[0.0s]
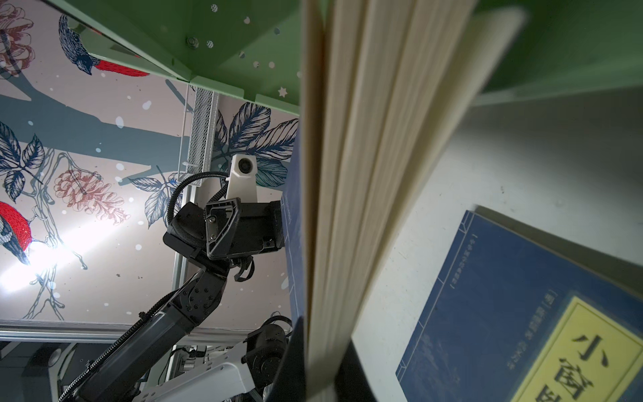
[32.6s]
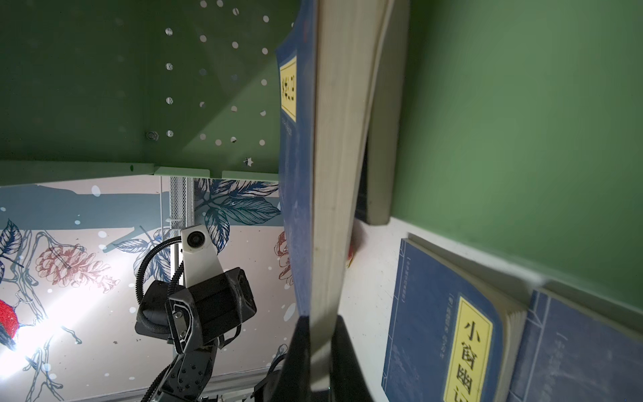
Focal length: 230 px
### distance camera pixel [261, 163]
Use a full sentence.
The range from the camera to pixel [261, 163] is 25.6 centimeters.

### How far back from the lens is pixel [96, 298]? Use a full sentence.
The distance from the camera to pixel [96, 298] comes out to 59.0 centimeters.

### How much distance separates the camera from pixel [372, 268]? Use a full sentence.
Looking through the camera, pixel [372, 268] is about 33.7 centimeters away.

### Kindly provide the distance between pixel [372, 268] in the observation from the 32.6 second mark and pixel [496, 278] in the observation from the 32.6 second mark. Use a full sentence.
The distance separating pixel [372, 268] in the observation from the 32.6 second mark and pixel [496, 278] in the observation from the 32.6 second mark is roughly 18.5 centimeters.

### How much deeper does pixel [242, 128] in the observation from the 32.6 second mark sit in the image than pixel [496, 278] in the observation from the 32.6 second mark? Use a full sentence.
How much farther pixel [242, 128] in the observation from the 32.6 second mark is than pixel [496, 278] in the observation from the 32.6 second mark from the camera: 8.2 centimeters.

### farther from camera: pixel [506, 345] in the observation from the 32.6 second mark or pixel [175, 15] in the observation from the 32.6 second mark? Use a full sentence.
As for pixel [506, 345] in the observation from the 32.6 second mark and pixel [175, 15] in the observation from the 32.6 second mark, the farther away is pixel [175, 15] in the observation from the 32.6 second mark.

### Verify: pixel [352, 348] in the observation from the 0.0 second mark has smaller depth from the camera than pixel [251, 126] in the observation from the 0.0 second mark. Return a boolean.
True

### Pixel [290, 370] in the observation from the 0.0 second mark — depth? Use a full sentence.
The camera is separated from pixel [290, 370] in the observation from the 0.0 second mark by 6.6 centimeters.

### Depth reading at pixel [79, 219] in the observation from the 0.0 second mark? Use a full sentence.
The estimated depth of pixel [79, 219] in the observation from the 0.0 second mark from the camera is 58.6 centimeters.

